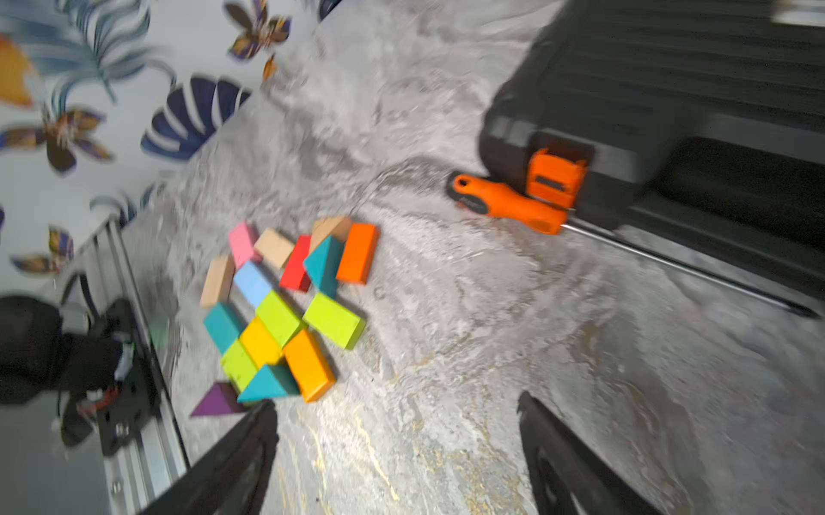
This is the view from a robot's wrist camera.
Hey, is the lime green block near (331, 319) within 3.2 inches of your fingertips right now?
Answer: Nope
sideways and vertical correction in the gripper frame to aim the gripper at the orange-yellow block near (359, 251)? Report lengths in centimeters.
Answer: Left by 4.5 centimeters and down by 4.7 centimeters
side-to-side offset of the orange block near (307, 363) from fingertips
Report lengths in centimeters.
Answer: Left by 8.8 centimeters
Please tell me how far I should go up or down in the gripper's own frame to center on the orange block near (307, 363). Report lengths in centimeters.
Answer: Down by 12.2 centimeters
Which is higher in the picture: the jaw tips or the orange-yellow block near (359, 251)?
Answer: The orange-yellow block near (359, 251)
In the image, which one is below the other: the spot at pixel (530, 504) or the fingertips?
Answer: The spot at pixel (530, 504)
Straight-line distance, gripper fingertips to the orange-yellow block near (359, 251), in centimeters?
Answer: About 21.9 centimeters
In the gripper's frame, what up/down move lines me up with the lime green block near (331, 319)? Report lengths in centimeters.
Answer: Down by 9.4 centimeters
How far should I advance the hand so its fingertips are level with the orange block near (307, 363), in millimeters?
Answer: About 136 millimeters
